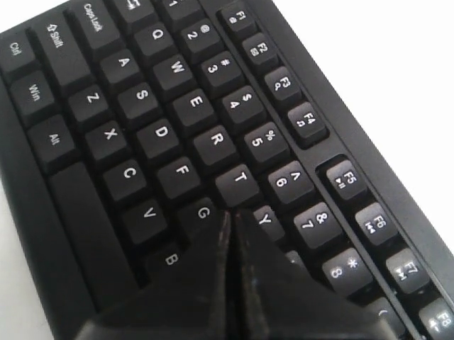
**Which is the shorter reach from the fingertips, the key at (52, 143) or the keyboard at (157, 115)? Tell me briefly.**
The keyboard, it's closer.

